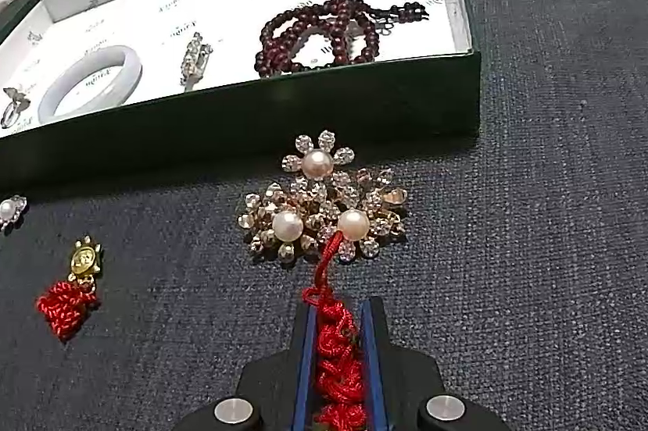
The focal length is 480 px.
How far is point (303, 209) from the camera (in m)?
0.145
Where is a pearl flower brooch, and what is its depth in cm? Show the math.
Pixel: (331, 198)
Edge pixels: (244, 199), (407, 193)
Span in the image = √((407 - 244)² + (199 - 193)²) = 163 px
Physical span ≈ 5.4 cm
Depth = focal length × physical span / span in the image = 480 × 5.4 / 163 = 15.9 cm
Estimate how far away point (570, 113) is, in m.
0.161
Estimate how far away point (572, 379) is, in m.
0.106
